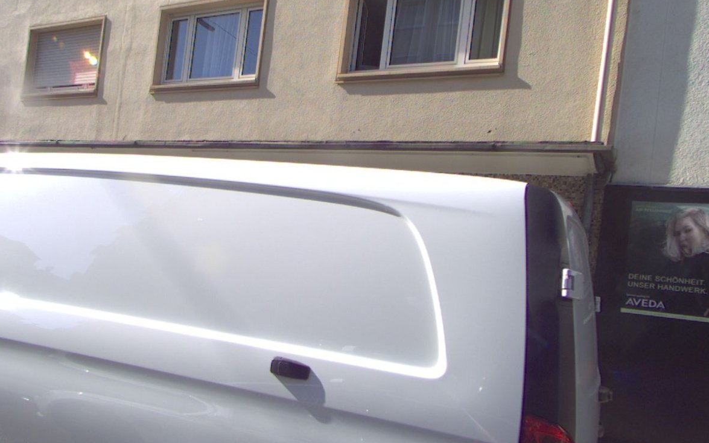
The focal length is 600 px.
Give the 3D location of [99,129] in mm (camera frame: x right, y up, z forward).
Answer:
(-4812, 1670, 10823)

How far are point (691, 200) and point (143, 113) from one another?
827cm

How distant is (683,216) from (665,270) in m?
0.58

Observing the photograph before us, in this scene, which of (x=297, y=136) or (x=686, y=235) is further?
(x=297, y=136)

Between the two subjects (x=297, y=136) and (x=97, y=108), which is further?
(x=97, y=108)

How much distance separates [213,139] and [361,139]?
8.59 feet

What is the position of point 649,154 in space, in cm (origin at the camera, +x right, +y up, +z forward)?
(320, 69, 708)

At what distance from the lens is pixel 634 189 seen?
698cm

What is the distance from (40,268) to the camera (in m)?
2.27

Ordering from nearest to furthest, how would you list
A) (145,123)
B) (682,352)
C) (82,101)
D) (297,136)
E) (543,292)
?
(543,292), (682,352), (297,136), (145,123), (82,101)

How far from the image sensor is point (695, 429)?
6496 mm

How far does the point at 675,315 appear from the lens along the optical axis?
6.64 m

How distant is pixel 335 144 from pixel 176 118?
3.12 m

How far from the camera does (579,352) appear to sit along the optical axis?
63.4 inches

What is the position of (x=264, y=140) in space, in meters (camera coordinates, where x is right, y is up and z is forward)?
(-1.42, 1.21, 9.21)

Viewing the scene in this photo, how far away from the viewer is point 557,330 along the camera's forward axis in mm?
1528

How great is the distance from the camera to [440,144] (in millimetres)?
8080

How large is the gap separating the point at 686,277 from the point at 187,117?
743 cm

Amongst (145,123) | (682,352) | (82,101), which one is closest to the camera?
(682,352)

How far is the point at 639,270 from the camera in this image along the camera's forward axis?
6939 mm

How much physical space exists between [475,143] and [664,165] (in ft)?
6.77

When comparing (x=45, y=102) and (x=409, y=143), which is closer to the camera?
(x=409, y=143)

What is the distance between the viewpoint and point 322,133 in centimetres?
883
